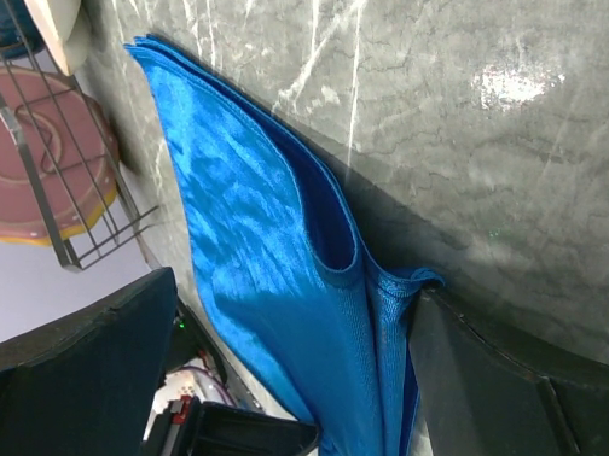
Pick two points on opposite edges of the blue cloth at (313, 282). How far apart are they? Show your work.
Actual size ≈ 22.8 cm
Endpoints: (159, 40), (410, 433)
Size in the image = √((410 − 159)² + (433 − 40)²) = 466 px
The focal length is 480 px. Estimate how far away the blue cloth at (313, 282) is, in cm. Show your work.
Depth = focal length × actual size ÷ size in the image = 480 × 22.8 ÷ 466 = 23.5 cm
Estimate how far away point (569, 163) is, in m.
0.09
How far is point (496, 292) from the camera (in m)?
0.12
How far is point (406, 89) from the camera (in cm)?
11.8
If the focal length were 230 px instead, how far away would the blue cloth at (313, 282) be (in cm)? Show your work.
Depth = focal length × actual size ÷ size in the image = 230 × 22.8 ÷ 466 = 11.3 cm
